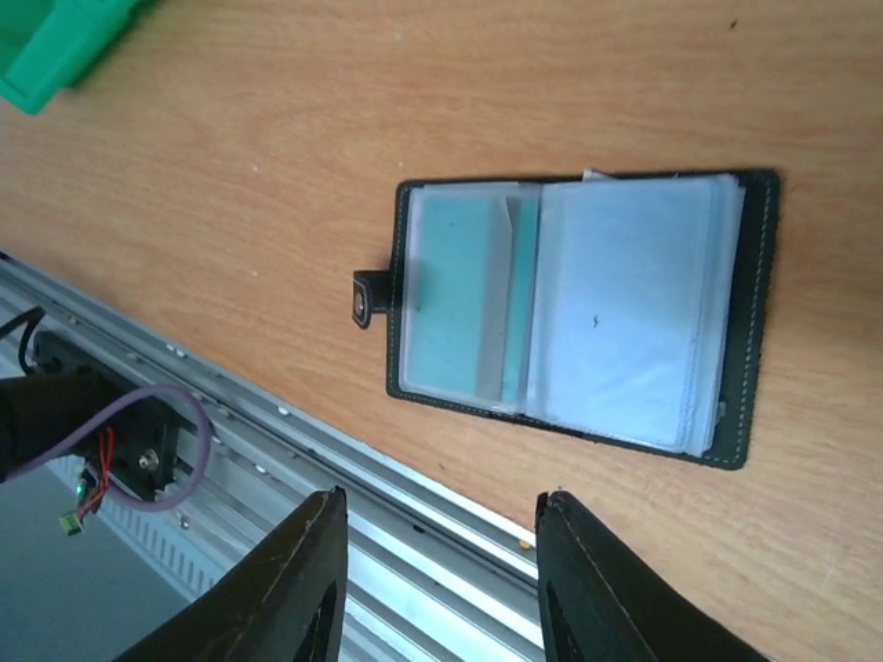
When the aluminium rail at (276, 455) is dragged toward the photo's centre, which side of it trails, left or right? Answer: left
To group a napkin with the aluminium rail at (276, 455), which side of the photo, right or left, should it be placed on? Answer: left
